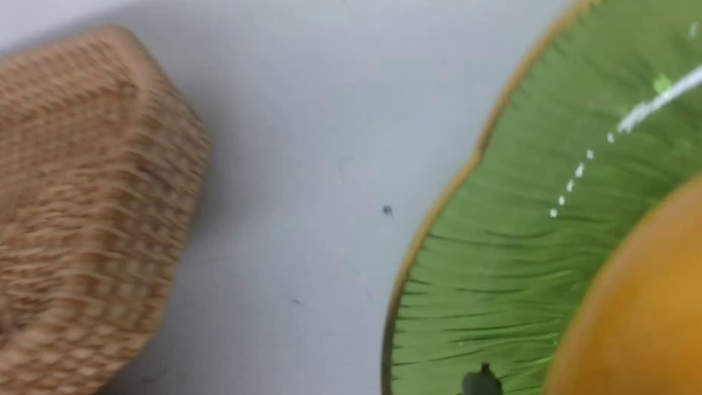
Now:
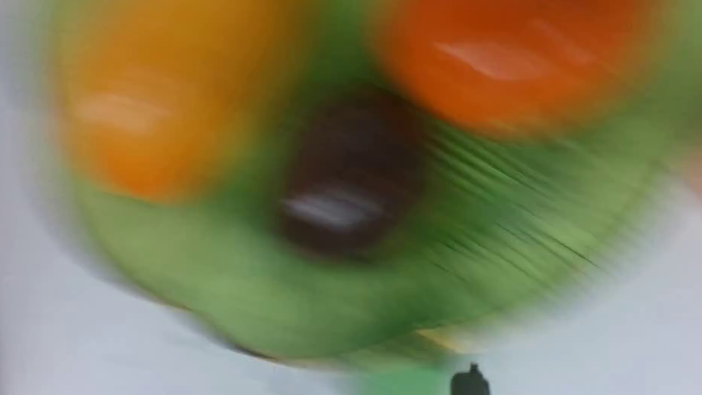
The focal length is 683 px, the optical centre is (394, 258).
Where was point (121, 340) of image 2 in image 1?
out of view
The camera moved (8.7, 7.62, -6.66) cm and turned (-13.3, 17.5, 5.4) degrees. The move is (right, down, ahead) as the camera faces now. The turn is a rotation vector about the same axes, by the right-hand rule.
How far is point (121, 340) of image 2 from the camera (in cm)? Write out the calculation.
Match in image 1: out of view, so can't triangulate
Depth by eye ≈ 29.1 cm
